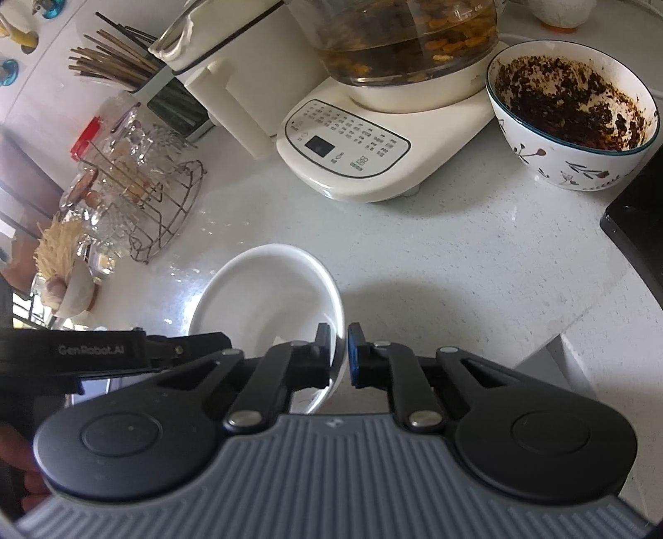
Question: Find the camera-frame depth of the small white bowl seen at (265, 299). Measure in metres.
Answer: 0.186 m

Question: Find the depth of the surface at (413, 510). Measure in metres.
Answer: 0.032 m

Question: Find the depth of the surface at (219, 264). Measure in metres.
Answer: 0.276 m

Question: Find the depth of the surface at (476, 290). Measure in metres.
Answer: 0.166 m

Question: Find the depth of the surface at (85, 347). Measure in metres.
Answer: 0.095 m

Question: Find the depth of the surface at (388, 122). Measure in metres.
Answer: 0.209 m

